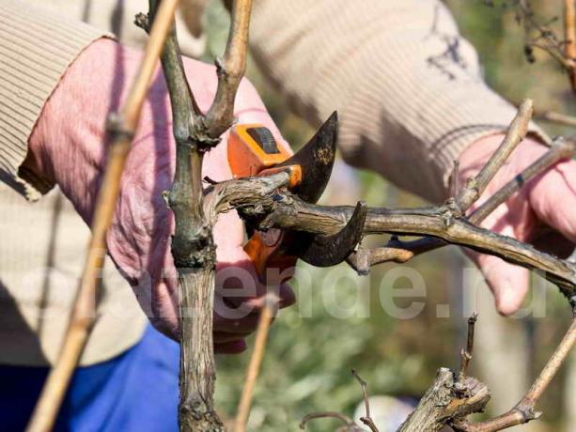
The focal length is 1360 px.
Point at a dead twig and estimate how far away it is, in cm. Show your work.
Pixel: (495, 159)
Edge pixels: (457, 216), (533, 103)
Size in pixels = sqrt((533 - 457)**2 + (216 - 103)**2) = 136 px
True size ~ 8.4 cm
Depth = focal length * true size / size in pixels = 1360 * 8.4 / 136 = 84.0 cm
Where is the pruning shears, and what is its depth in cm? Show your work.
Pixel: (303, 186)
Edge pixels: (260, 124), (317, 265)
Size in pixels = sqrt((317 - 260)**2 + (265 - 124)**2) = 152 px
True size ~ 8.5 cm
Depth = focal length * true size / size in pixels = 1360 * 8.5 / 152 = 76.1 cm
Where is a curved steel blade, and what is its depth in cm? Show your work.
Pixel: (316, 161)
Edge pixels: (303, 200), (334, 111)
Size in pixels = sqrt((334 - 303)**2 + (200 - 111)**2) = 94 px
True size ~ 5.0 cm
Depth = focal length * true size / size in pixels = 1360 * 5.0 / 94 = 72.3 cm
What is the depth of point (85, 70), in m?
0.849
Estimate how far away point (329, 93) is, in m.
1.197
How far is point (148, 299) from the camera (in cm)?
80.6
